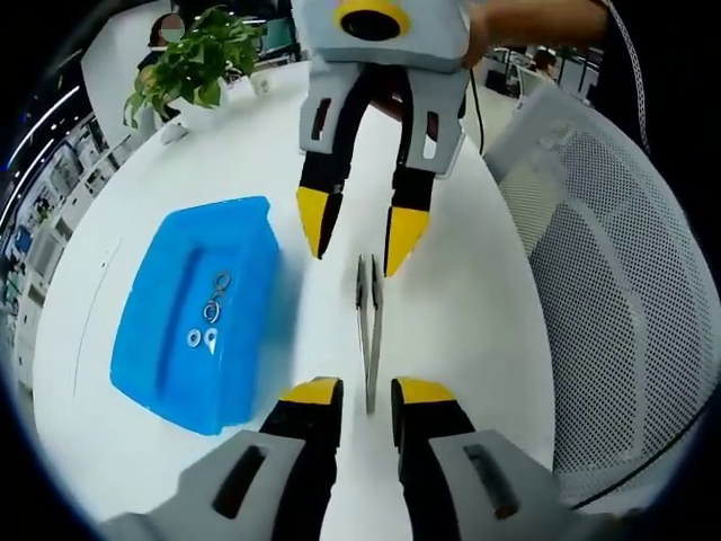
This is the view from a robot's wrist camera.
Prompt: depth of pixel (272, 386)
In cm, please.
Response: 14.2 cm

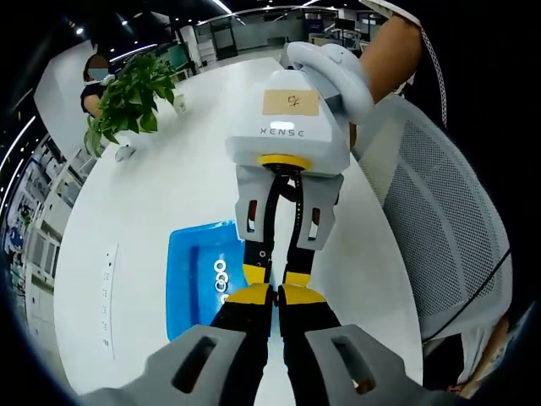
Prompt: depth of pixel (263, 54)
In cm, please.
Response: 368.7 cm

